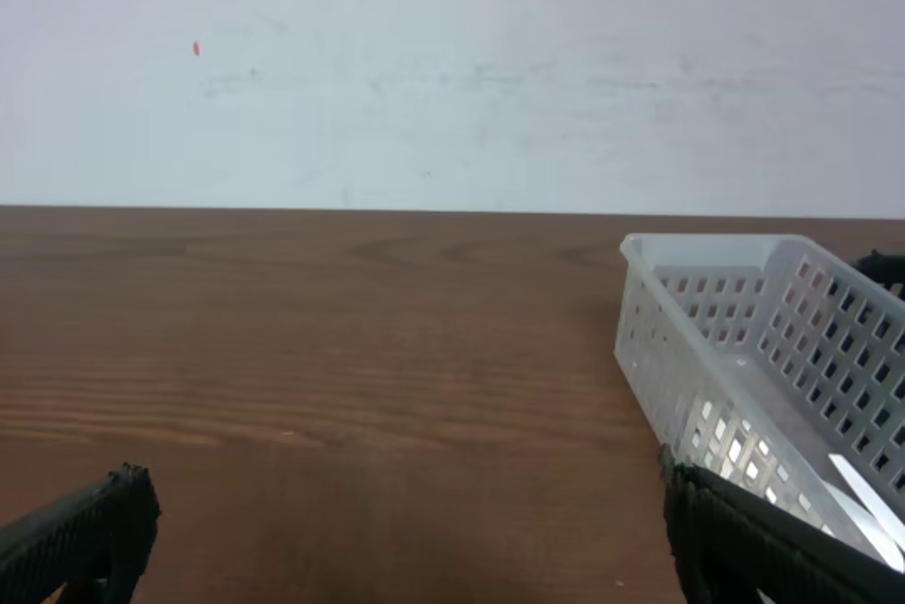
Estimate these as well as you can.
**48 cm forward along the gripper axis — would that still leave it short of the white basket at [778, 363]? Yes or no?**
no

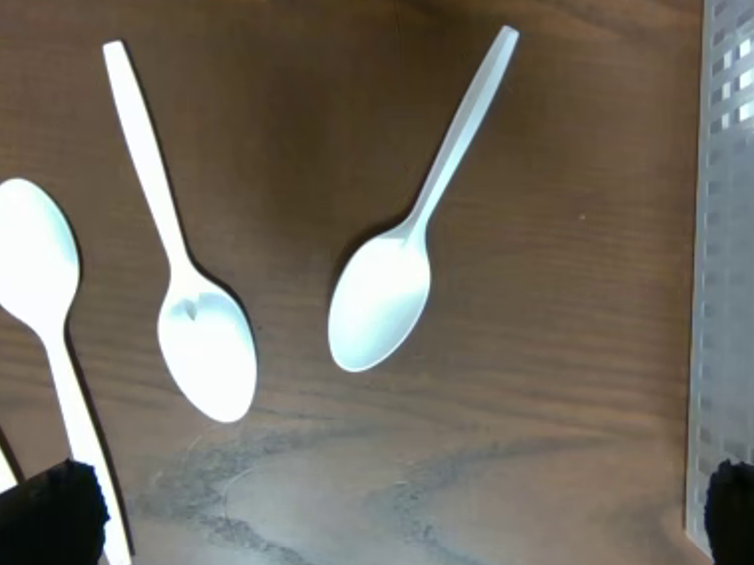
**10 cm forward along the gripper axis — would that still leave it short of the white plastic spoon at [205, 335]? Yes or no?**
yes

